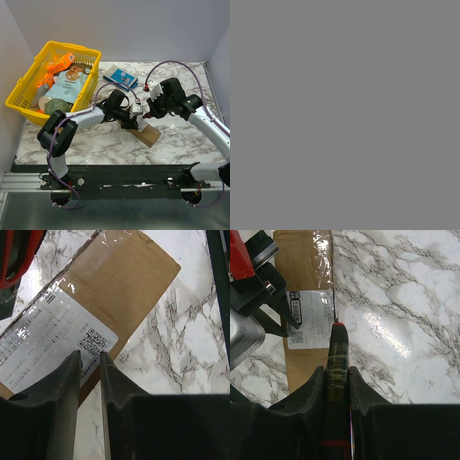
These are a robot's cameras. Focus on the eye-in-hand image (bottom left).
Under 0.06m from my fingertips to the white label @ (53, 344)?
yes

